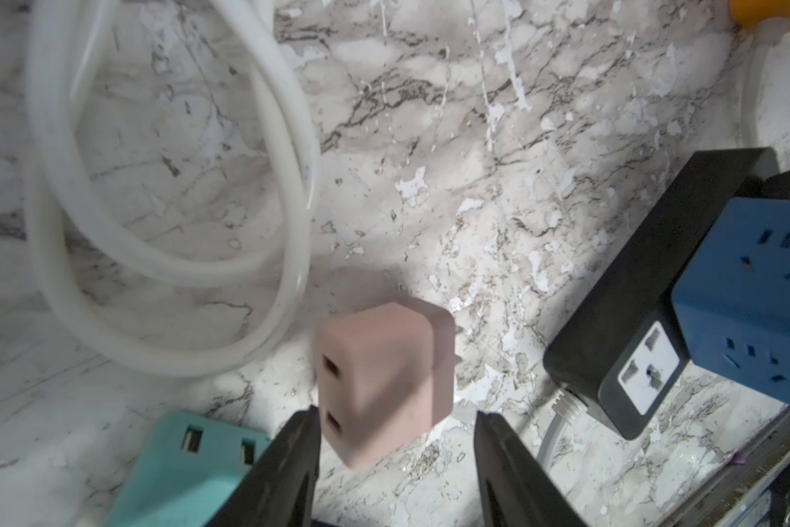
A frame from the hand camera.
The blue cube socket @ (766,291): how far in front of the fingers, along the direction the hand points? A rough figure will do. 0.04 metres.
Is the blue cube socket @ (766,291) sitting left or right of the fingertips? Right.
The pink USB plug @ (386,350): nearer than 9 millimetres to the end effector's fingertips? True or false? False.
